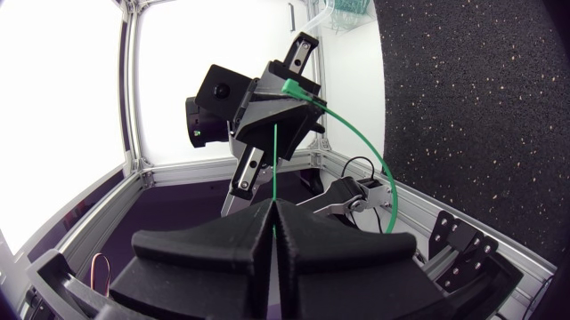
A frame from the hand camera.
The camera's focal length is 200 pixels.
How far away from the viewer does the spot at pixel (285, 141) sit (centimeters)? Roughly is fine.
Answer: 16 centimeters
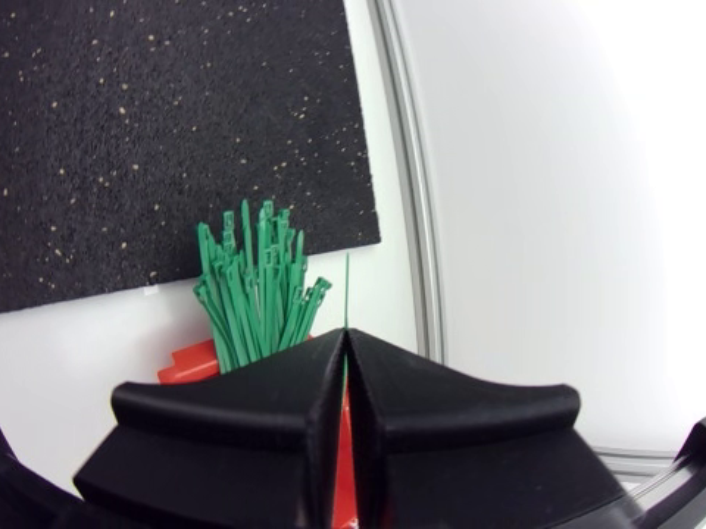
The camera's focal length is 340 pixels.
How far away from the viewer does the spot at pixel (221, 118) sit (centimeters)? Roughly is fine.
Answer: 30 centimeters
